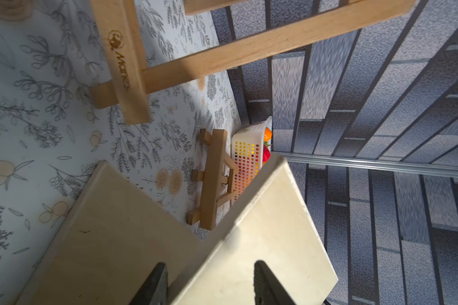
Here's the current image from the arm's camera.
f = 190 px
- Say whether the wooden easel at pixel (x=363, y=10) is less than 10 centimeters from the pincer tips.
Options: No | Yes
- No
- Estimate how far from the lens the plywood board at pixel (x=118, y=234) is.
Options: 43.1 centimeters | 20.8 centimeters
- 20.8 centimeters
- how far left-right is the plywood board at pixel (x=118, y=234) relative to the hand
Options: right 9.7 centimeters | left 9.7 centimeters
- left 9.7 centimeters
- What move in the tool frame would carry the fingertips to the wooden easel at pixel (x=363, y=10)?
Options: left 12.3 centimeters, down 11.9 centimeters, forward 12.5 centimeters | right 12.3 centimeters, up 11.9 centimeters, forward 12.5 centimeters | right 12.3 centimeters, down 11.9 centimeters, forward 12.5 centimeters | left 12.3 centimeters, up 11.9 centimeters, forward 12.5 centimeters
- right 12.3 centimeters, up 11.9 centimeters, forward 12.5 centimeters
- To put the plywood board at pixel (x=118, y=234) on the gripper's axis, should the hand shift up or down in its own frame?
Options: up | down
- down
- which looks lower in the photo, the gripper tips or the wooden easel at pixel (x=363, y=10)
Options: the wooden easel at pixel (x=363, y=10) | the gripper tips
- the gripper tips
